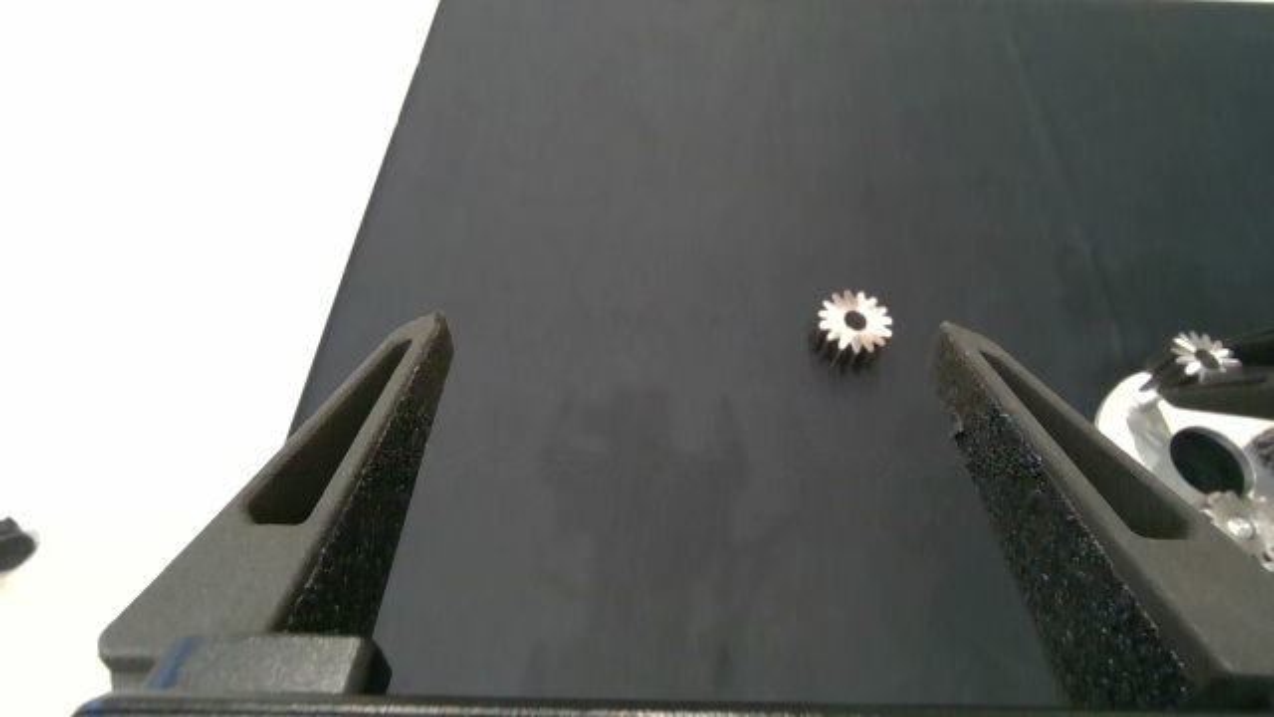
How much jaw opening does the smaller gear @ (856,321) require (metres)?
0.047 m
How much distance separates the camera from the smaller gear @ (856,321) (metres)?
0.448 m
